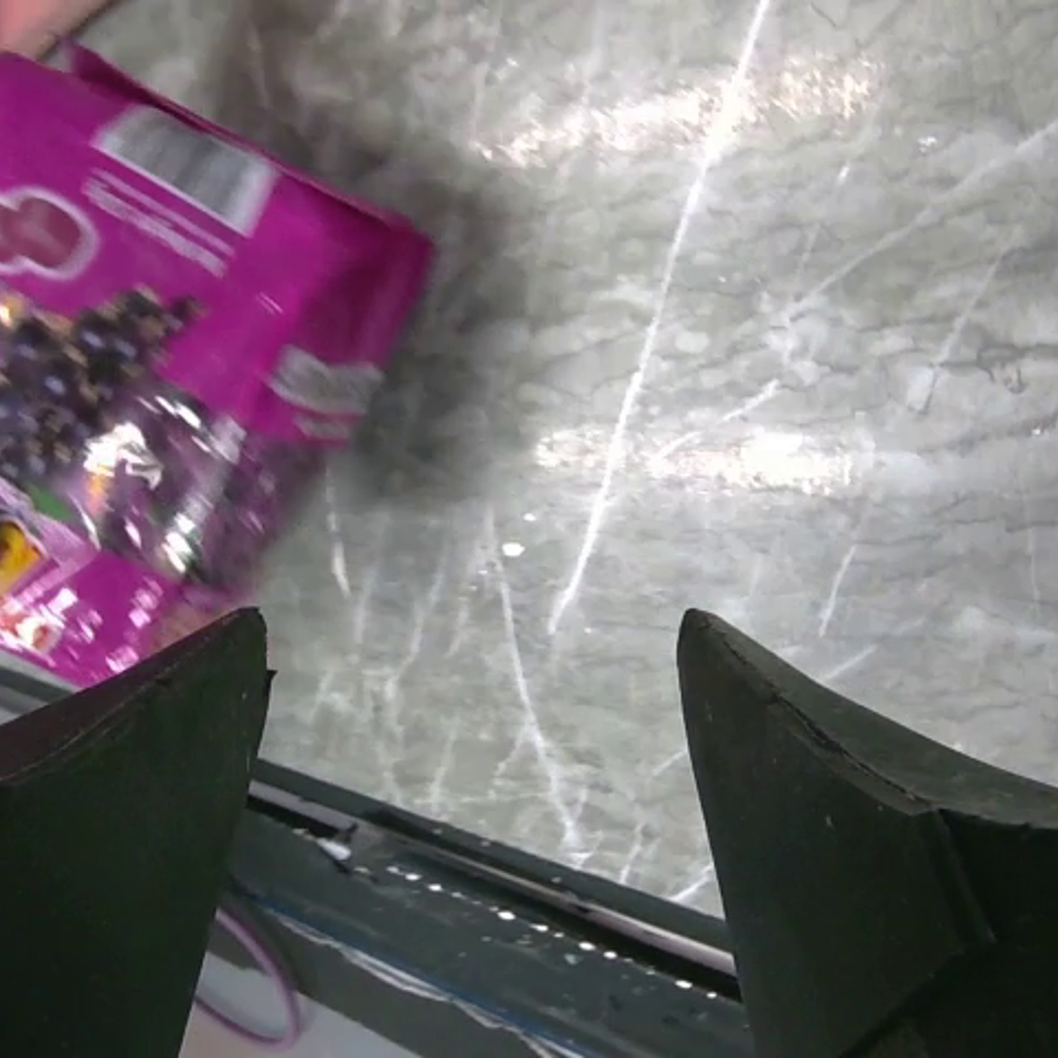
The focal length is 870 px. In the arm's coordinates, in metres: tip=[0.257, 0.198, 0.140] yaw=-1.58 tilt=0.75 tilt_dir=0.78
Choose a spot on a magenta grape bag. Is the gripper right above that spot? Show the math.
Magenta grape bag: at (148, 320)
Where the gripper would land: (737, 449)
Offset right in the image ≈ -0.128 m
Offset up in the image ≈ 0.040 m
Image right, in the arm's axes = (cos(yaw), sin(yaw)) = (cos(-1.58), sin(-1.58)) = (-0.009, -1.000)
Image up, in the arm's axes = (-sin(yaw), cos(yaw)) = (1.000, -0.009)
Move = offset right × image right + offset up × image up = -0.128 × (-0.009, -1.000) + 0.040 × (1.000, -0.009) = (0.041, 0.128) m
Target = tip + move = (0.257, 0.198) + (0.041, 0.128) = (0.298, 0.326) m
Distance to move = √(0.041² + 0.128²) = 0.134 m
Lined up (within 0.02 m)? 0.134 ≥ 0.02, so no
